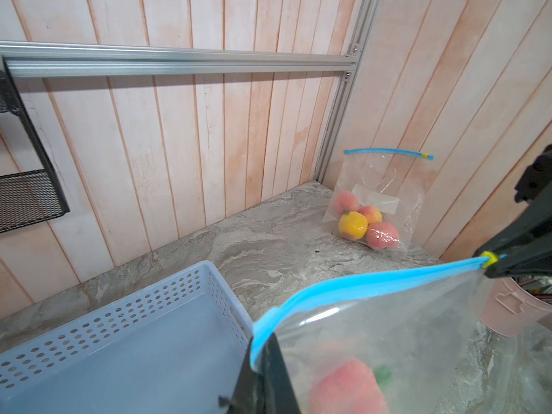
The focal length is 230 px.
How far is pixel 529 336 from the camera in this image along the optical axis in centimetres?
52.1

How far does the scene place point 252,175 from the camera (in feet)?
2.142

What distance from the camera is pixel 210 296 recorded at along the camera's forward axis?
45.5 cm

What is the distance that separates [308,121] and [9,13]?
60.7cm

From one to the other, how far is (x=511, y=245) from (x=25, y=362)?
1.811 ft

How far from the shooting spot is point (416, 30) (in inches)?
22.63

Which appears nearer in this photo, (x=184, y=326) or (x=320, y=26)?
(x=184, y=326)

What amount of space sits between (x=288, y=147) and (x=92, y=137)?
479 mm

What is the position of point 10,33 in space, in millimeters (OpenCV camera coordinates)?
(-305, -186, 251)

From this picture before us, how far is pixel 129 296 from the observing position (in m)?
0.353

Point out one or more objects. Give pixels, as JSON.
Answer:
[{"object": "blue zipper strip", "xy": [367, 280]}]

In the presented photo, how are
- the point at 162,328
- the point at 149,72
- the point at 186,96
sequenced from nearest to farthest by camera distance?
the point at 149,72
the point at 162,328
the point at 186,96

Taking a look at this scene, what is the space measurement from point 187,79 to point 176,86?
0.95 inches

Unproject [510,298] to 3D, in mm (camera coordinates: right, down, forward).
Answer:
(461, 169, 484)

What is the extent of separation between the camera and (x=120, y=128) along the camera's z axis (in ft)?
1.224

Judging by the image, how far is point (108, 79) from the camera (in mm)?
333

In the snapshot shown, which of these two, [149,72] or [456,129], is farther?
[456,129]

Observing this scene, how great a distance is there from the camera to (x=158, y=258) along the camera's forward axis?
0.512 metres
